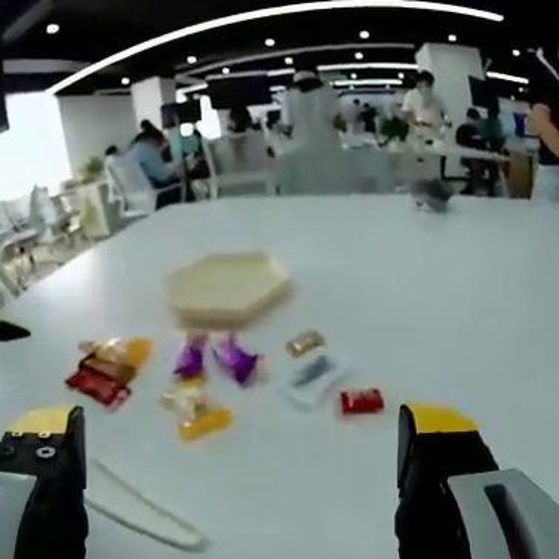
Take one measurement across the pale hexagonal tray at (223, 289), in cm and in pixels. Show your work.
Real size ≈ 19.9 cm
Edges: (168, 293), (289, 285)
Size in pixels = sqrt((289 - 168)^2 + (293 - 285)^2) = 121 px
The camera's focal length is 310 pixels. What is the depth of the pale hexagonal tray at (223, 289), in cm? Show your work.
Depth = focal length * real size / size in pixels = 310 * 19.9 / 121 = 51.0 cm
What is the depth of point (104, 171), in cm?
394.2
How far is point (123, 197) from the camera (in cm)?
262.1
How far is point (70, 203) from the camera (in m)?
3.965
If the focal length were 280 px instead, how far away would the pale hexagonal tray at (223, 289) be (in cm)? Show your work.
Depth = focal length * real size / size in pixels = 280 * 19.9 / 121 = 46.0 cm
